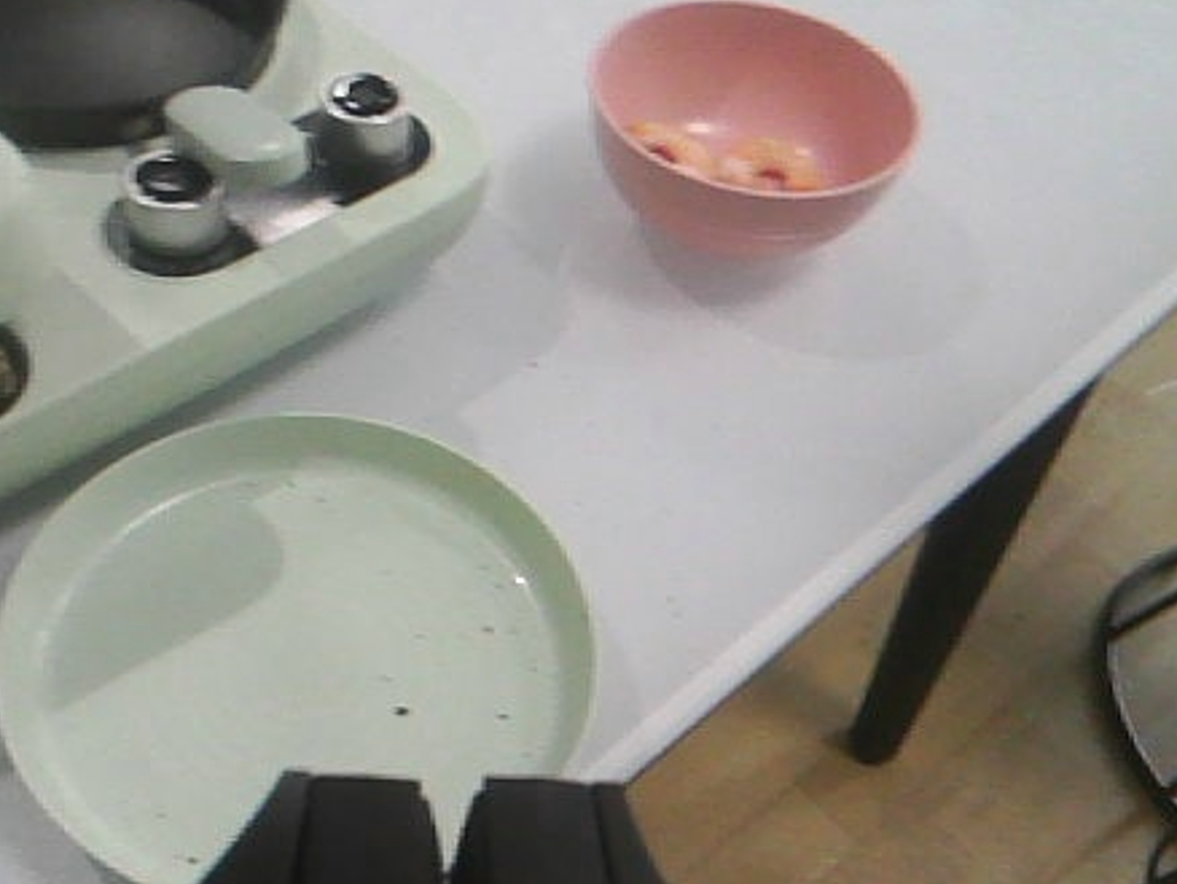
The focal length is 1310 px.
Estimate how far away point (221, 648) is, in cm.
42.3
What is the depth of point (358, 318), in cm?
52.6
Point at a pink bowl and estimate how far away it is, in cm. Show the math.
Pixel: (740, 73)
Edge pixels: (597, 127), (917, 127)
Apparent size = 917 - 597 = 320 px
Real size ~ 13.1 cm
Distance from the camera = focal length * real size / apparent size = 1310 * 13.1 / 320 = 53.6 cm
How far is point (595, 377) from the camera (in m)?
0.515
